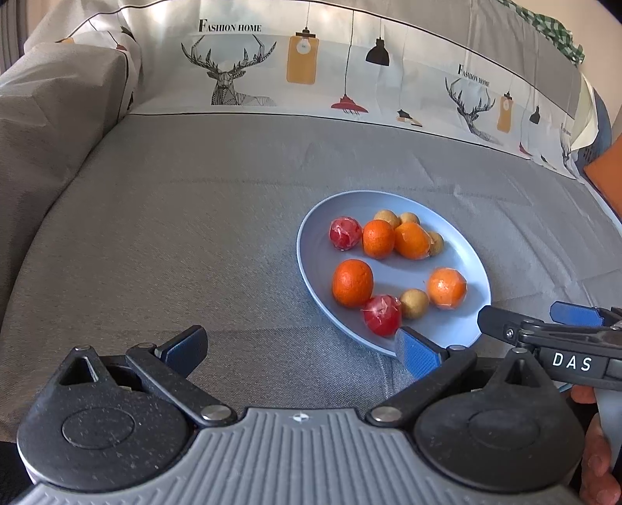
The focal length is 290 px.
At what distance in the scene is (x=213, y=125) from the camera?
0.411 meters

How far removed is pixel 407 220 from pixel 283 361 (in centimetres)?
19.5

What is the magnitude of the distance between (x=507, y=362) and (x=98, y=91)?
45.5 centimetres

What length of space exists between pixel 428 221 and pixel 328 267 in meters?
0.140

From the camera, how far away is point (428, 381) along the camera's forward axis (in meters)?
0.073

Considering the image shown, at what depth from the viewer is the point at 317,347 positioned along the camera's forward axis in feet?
0.688

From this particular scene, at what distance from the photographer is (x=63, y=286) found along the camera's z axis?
19.1 centimetres

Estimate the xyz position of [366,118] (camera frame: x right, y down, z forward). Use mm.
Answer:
(125, -280, 514)

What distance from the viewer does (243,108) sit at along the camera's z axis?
1.498 feet

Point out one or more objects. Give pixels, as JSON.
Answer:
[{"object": "orange cushion", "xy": [607, 178]}]

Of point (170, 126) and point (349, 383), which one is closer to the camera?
point (349, 383)

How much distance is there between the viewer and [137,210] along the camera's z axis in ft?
0.885

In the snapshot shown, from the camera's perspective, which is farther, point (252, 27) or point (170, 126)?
point (252, 27)

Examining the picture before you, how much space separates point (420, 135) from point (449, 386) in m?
0.560

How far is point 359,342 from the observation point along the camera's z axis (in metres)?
0.196

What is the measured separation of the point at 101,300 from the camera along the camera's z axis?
0.648ft

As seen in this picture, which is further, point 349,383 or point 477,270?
point 477,270

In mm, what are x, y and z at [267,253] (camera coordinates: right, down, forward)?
(-33, -6, 263)
